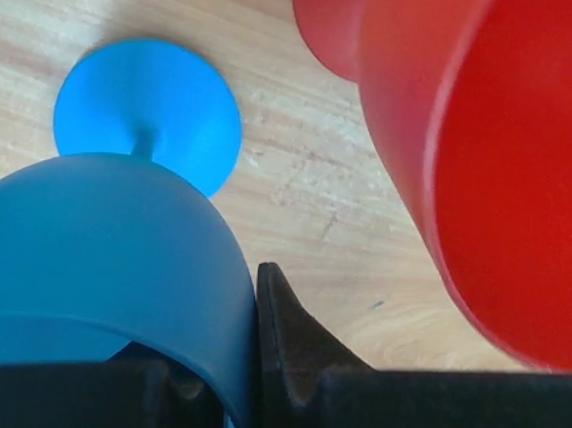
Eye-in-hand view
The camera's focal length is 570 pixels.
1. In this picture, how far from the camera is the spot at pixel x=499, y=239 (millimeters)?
110 millimeters from the camera.
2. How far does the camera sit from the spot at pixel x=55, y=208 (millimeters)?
It's about 98 millimeters away.
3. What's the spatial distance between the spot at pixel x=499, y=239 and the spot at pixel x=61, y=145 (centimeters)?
Just about 16.8 centimeters.
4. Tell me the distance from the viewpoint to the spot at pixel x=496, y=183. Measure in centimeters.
It's roughly 12.5 centimeters from the lens.
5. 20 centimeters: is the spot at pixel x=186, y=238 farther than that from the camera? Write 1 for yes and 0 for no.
0
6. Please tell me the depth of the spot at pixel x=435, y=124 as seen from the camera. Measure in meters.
It's roughly 0.067 meters from the lens.
